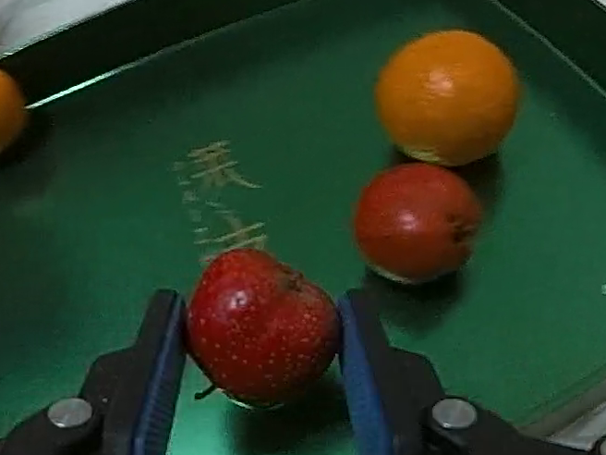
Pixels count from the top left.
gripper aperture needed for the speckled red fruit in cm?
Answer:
Roughly 3.1cm.
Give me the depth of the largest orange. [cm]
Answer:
Roughly 15.6cm.
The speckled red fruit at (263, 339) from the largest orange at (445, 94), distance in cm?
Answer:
Roughly 9.1cm.
